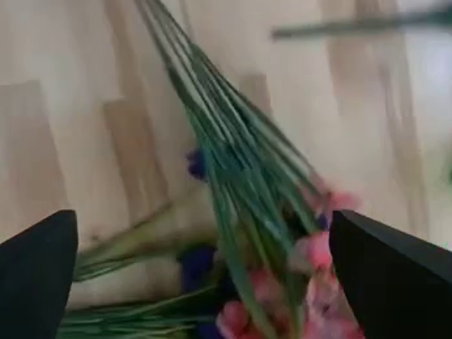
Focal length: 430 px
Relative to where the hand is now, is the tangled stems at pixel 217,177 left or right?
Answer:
right
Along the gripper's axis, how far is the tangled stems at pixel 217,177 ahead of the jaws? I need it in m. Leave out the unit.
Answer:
0.132
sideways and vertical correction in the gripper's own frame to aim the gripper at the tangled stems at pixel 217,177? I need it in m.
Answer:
right by 0.014, then down by 0.041
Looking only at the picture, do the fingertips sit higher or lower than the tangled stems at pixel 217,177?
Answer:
lower
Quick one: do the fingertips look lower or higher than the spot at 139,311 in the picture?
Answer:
higher
